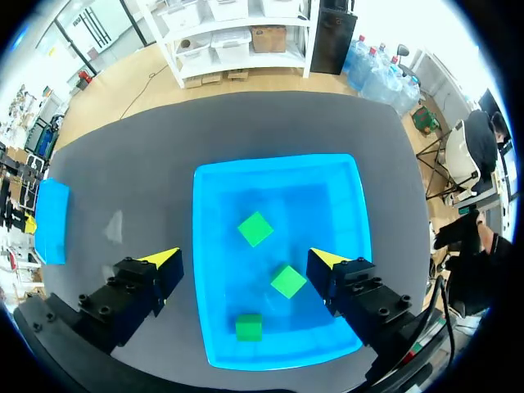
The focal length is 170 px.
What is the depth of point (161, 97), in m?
1.277
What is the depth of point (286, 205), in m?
0.219
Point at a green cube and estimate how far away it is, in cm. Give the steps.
Pixel: (255, 228)
Edges: (244, 238), (265, 220)
Apparent span = √((265 − 244)² + (238 − 220)²) = 28 px
Physical span ≈ 2.9 cm
Depth = focal length × physical span / apparent span = 170 × 2.9 / 28 = 17.6 cm
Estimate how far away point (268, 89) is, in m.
1.173
